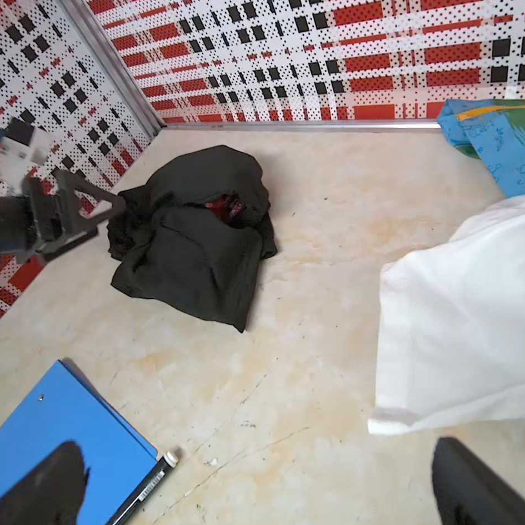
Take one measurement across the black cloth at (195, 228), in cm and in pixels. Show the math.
True size ≈ 21.3 cm
Edge pixels: (171, 305), (222, 145)
Size in pixels = √((222 − 171)² + (305 − 145)²) = 168 px
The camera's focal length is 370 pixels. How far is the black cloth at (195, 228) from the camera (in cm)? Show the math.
Depth = focal length × true size ÷ size in pixels = 370 × 21.3 ÷ 168 = 46.9 cm
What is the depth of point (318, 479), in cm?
31.4
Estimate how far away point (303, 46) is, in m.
0.578
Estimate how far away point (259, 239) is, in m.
0.476
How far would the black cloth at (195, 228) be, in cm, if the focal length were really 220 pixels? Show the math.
Depth = focal length × true size ÷ size in pixels = 220 × 21.3 ÷ 168 = 27.9 cm
